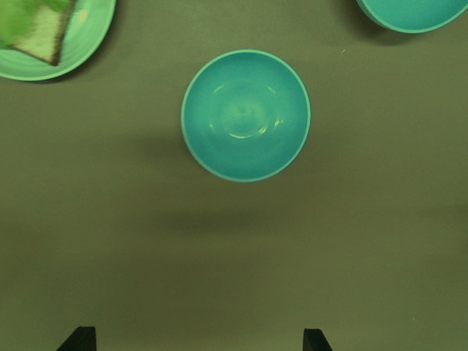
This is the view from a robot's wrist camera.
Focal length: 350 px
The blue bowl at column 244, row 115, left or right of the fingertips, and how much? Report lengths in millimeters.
Taken left-right from the claw, the blue bowl at column 244, row 115 is located 34mm right.
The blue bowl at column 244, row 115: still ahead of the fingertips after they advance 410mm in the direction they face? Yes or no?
no
